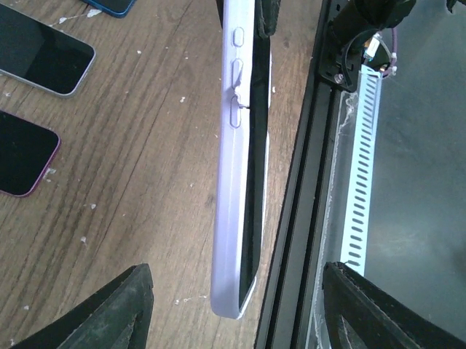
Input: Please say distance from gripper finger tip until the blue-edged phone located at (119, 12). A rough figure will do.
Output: The distance from the fingertips to the blue-edged phone located at (119, 12) is 37 cm.
